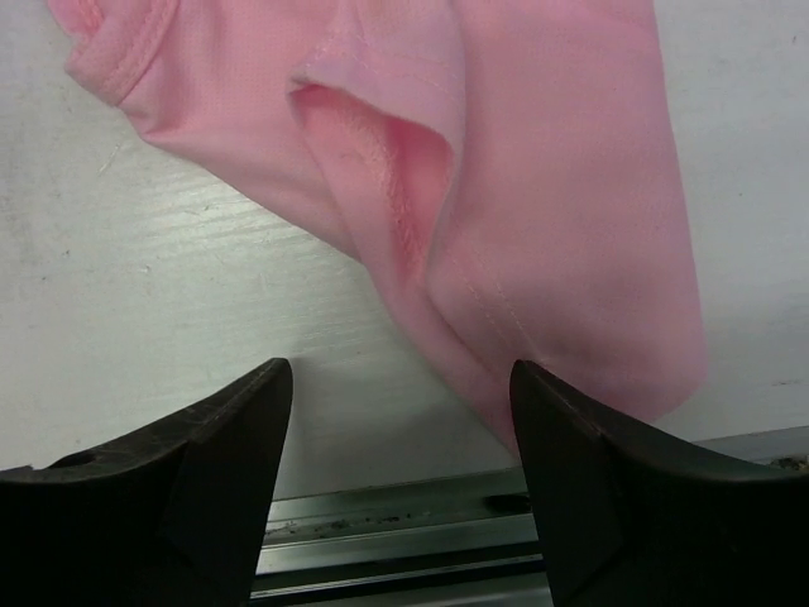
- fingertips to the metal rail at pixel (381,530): 5.9 cm
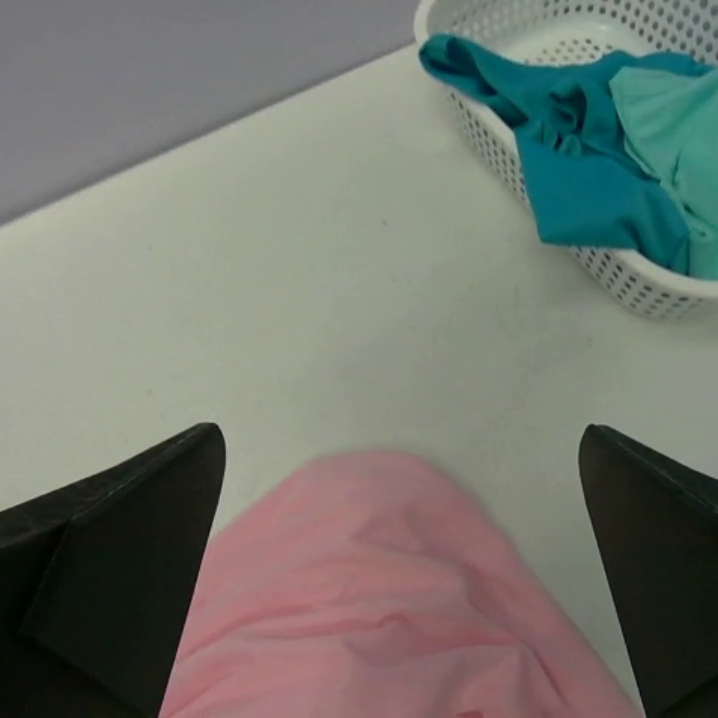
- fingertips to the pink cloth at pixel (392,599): 26.3 cm
